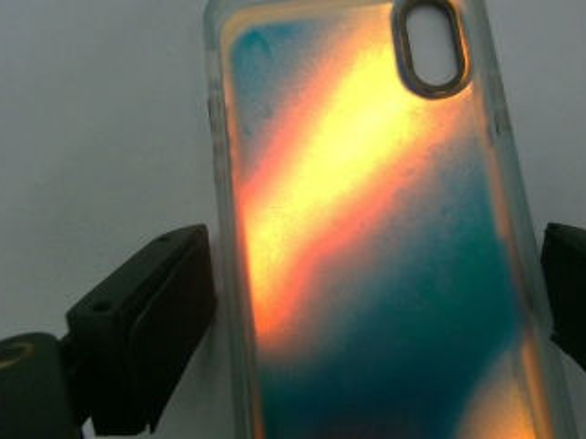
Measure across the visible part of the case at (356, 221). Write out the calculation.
True span ≈ 7.0 cm
Edge pixels: (221, 231), (528, 209)
Apparent span = √((528 − 221)² + (231 − 209)²) = 308 px
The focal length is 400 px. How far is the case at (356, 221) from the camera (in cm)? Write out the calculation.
Depth = focal length × true span / apparent span = 400 × 7.0 / 308 = 9.1 cm
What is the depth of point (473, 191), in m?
0.089
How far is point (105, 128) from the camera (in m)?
0.110
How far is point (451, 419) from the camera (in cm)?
8.1
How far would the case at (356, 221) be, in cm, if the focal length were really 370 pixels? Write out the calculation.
Depth = focal length × true span / apparent span = 370 × 7.0 / 308 = 8.4 cm
